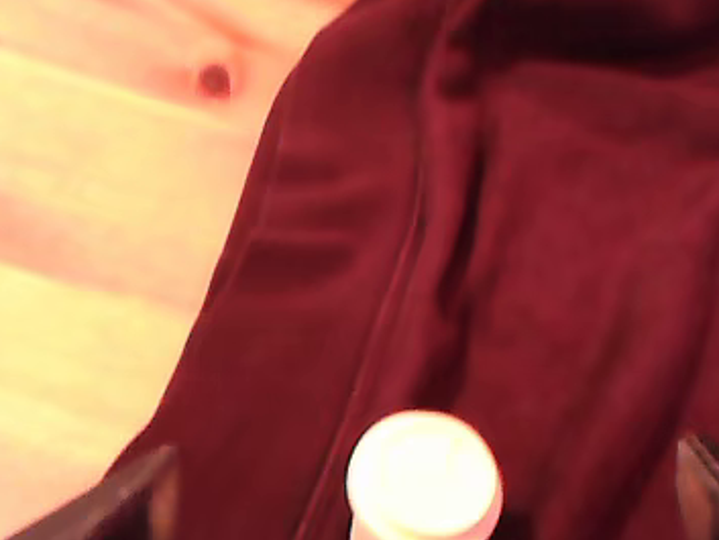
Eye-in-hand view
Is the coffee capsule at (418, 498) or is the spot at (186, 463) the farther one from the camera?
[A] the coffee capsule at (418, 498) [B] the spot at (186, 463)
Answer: [B]
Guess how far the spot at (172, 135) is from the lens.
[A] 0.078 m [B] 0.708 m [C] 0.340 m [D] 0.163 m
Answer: [C]
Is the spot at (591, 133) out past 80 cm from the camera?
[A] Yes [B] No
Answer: [B]
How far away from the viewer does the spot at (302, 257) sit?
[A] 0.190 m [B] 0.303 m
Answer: [B]
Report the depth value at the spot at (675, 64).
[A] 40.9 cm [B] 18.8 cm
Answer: [A]
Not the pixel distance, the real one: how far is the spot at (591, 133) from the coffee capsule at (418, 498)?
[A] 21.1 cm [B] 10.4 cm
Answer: [A]
